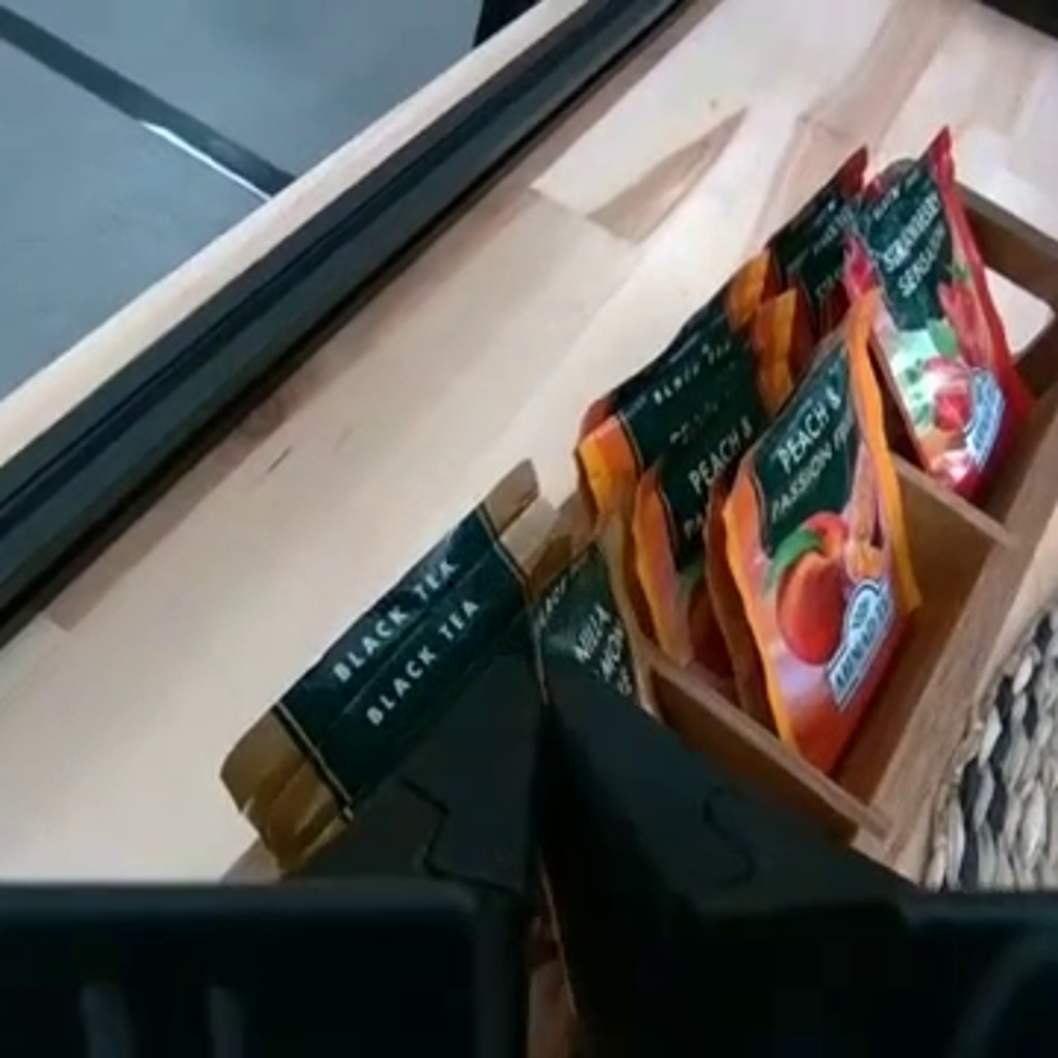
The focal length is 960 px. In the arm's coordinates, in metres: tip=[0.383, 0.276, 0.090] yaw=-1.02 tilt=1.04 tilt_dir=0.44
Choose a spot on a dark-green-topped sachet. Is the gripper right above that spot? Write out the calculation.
Dark-green-topped sachet: pixel (424, 653)
Where the gripper would land: (423, 934)
Offset right in the picture ~ -0.011 m
Offset up in the picture ~ 0.017 m
Picture right, in the arm's axes = (cos(yaw), sin(yaw)) = (cos(-1.02), sin(-1.02)) = (0.523, -0.852)
Picture up, in the arm's axes = (-sin(yaw), cos(yaw)) = (0.852, 0.523)
Move = offset right * picture right + offset up * picture up = -0.011 * (0.523, -0.852) + 0.017 * (0.852, 0.523) = (0.009, 0.018) m
New position = tip + move = (0.383, 0.276) + (0.009, 0.018) = (0.392, 0.294) m
Distance to move = sqrt(0.009**2 + 0.018**2) = 0.02012 m
Lined up (within 0.02 m)? 0.02012 >= 0.02, so no
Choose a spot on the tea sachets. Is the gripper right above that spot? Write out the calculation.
Tea sachets: pixel (815, 574)
Where the gripper would land: (423, 934)
Offset right in the picture ~ 0.062 m
Offset up in the picture ~ 0.049 m
Picture right, in the arm's axes = (cos(yaw), sin(yaw)) = (cos(-1.02), sin(-1.02)) = (0.523, -0.852)
Picture up, in the arm's axes = (-sin(yaw), cos(yaw)) = (0.852, 0.523)
Move = offset right * picture right + offset up * picture up = 0.062 * (0.523, -0.852) + 0.049 * (0.852, 0.523) = (0.074, -0.027) m
New position = tip + move = (0.383, 0.276) + (0.074, -0.027) = (0.457, 0.249) m
Distance to move = sqrt(0.074**2 + (-0.027)**2) = 0.079 m
Lined up (within 0.02 m)? 0.079 >= 0.02, so no
